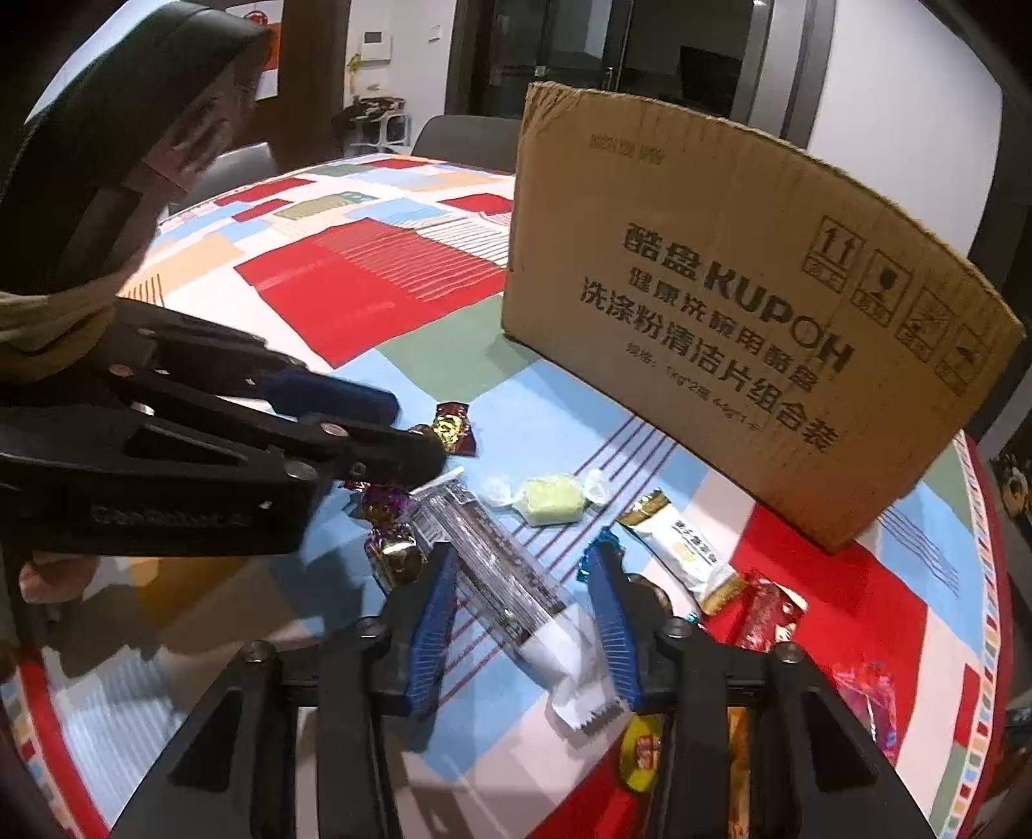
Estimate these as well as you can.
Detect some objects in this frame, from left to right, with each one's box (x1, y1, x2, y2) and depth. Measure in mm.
purple gold wrapped candy: [360, 485, 426, 592], 121 mm
black chair: [412, 115, 521, 173], 668 mm
cardboard box: [502, 83, 1024, 549], 122 mm
pale green wrapped candy: [513, 474, 585, 526], 153 mm
white gold candy packet: [617, 489, 746, 615], 134 mm
yellow wrapped candy: [619, 714, 663, 793], 91 mm
red wrapped candy: [734, 576, 807, 652], 117 mm

